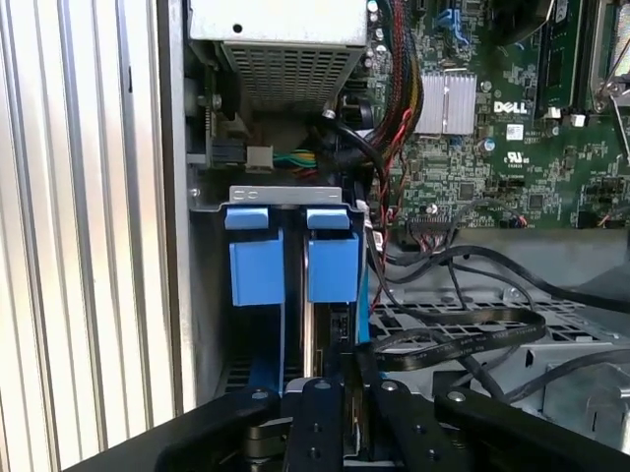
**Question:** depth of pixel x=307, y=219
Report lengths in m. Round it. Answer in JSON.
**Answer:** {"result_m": 0.15}

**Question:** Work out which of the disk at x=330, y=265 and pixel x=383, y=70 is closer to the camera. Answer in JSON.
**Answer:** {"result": "disk at x=330, y=265"}

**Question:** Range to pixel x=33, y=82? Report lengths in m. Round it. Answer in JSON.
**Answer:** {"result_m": 0.28}

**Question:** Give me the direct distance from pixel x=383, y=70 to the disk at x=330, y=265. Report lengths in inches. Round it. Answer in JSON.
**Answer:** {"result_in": 7}

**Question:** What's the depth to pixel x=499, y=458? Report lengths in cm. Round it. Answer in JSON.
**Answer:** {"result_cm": 9}

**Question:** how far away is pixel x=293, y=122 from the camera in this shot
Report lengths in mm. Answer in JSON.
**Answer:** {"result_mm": 278}

